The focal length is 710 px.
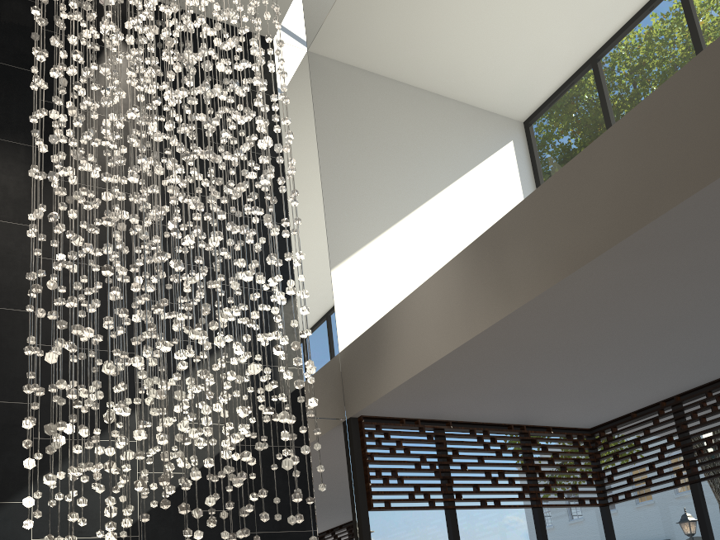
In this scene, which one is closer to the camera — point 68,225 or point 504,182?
point 68,225

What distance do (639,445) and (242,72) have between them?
13.6 ft

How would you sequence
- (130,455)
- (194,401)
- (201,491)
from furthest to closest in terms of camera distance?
1. (194,401)
2. (201,491)
3. (130,455)

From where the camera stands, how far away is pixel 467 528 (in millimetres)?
4879

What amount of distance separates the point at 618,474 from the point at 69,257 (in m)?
4.36

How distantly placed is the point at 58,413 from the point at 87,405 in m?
1.43

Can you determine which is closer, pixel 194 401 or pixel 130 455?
pixel 130 455

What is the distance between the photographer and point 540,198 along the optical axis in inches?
137

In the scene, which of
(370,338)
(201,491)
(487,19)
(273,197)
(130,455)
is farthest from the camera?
(487,19)

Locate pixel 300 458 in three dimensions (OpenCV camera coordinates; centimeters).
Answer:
(-39, 122, 453)

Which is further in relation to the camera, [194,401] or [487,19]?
[487,19]

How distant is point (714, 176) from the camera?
2.69m

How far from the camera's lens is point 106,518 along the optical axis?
149 inches

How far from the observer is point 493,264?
12.2ft

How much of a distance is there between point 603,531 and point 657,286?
9.64 feet

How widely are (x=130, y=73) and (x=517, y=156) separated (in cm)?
449

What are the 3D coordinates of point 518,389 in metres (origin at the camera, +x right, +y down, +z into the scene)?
(1.05, 0.77, 4.63)

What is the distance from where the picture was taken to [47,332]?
415 cm

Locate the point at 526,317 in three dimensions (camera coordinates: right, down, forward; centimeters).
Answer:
(83, 24, 359)

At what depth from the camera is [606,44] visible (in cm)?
659

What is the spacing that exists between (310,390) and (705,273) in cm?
254

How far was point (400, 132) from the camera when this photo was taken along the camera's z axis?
6.44 m

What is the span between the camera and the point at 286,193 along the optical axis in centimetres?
552
